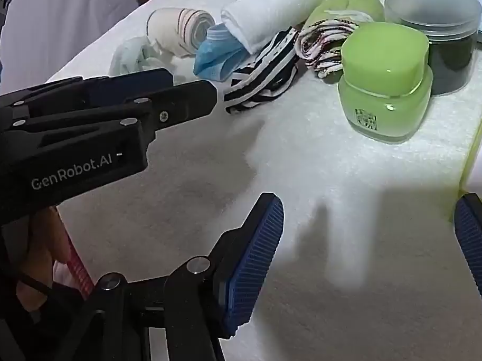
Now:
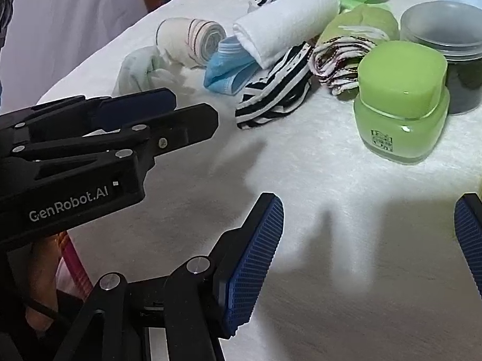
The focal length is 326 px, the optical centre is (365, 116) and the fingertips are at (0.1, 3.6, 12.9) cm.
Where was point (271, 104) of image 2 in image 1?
[258, 88]
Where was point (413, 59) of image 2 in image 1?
[395, 39]
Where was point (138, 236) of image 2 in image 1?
[132, 222]
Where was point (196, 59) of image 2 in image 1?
[185, 48]
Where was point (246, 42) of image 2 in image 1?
[234, 28]
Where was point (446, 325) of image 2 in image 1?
[436, 304]
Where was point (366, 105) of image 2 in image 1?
[350, 85]
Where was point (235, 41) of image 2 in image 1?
[223, 28]
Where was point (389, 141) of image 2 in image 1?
[374, 120]
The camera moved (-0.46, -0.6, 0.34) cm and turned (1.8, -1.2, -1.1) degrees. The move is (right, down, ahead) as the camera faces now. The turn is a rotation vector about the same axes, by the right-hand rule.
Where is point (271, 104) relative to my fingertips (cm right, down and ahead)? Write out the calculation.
Match in image 1: (258, 88)
Lens distortion: small
Corrected for the turn = (258, 88) rotated by (-1.8, 1.2, 1.1) degrees = (266, 96)
Disparity in y = 96 − 104 = -8 px, too small to triangulate
Depth by eye ≈ 22.0 cm
Right of the camera ≈ -6.6 cm
Down from the camera ≈ -0.9 cm
Offset = (right, down, depth) − fingertips = (-6.6, -0.9, 22.0) − (0.1, 3.6, 12.9) = (-6.7, -4.5, 9.1) cm
Between the fingers? no
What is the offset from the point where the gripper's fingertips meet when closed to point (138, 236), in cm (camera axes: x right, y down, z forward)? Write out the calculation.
Match in image 1: (132, 222)
Lens distortion: too large to triangulate
Depth by eye ≈ 16.2 cm
Right of the camera ≈ -14.7 cm
Down from the camera ≈ 7.8 cm
Offset = (right, down, depth) − fingertips = (-14.7, 7.8, 16.2) − (0.1, 3.6, 12.9) = (-14.8, 4.2, 3.3) cm
Between the fingers? no
